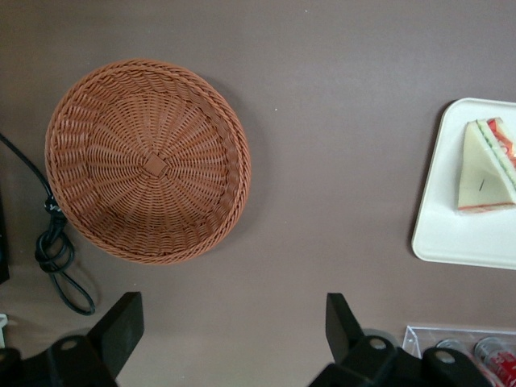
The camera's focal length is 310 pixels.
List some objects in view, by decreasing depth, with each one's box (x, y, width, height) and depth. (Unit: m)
- clear plastic container: [402, 326, 114, 32], 0.572 m
- red soda can: [474, 337, 42, 50], 0.555 m
- white square plate: [412, 98, 104, 171], 0.525 m
- black coiled cable: [0, 133, 95, 182], 0.522 m
- round brown wicker basket: [46, 60, 205, 204], 0.485 m
- sandwich: [458, 118, 58, 95], 0.453 m

